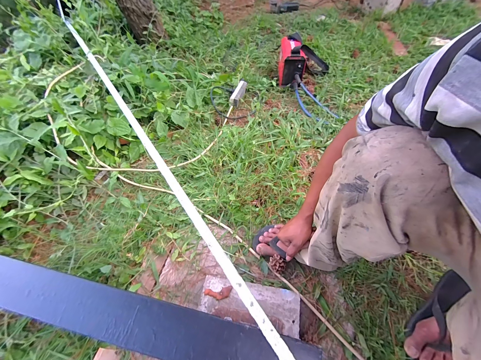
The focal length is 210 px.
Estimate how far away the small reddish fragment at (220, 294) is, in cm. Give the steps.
Edges: (203, 292), (232, 288)
Physical span: about 7.4 cm
Span in the image = sqrt((232 - 203)^2 + (292 - 288)^2) = 29 px
Depth = focal length * physical span / span in the image = 210 * 7.4 / 29 = 53.6 cm
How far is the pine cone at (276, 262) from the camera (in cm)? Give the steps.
Edges: (269, 258), (284, 269)
Physical span: about 5.3 cm
Span in the image = sqrt((284 - 269)^2 + (269 - 258)^2) = 19 px
Depth = focal length * physical span / span in the image = 210 * 5.3 / 19 = 58.6 cm
